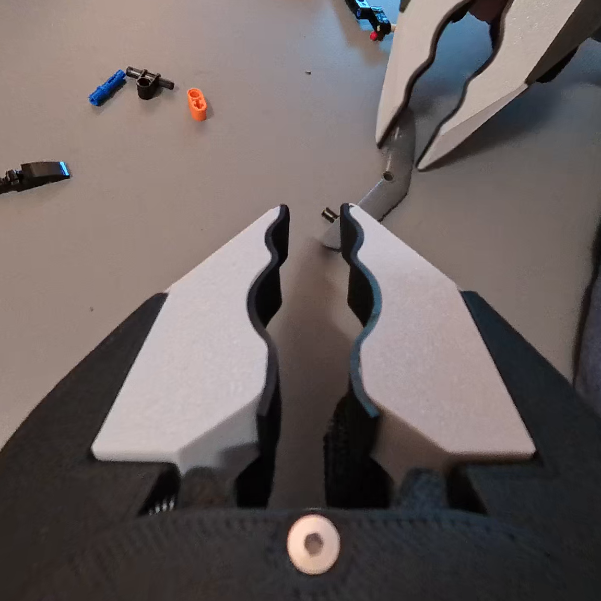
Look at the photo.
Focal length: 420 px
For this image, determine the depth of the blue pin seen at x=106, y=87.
20.0 centimeters
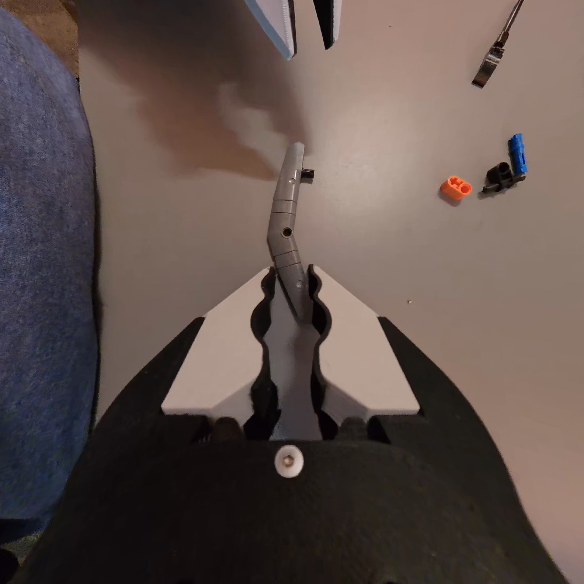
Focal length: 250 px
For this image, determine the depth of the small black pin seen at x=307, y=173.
15.5 centimeters
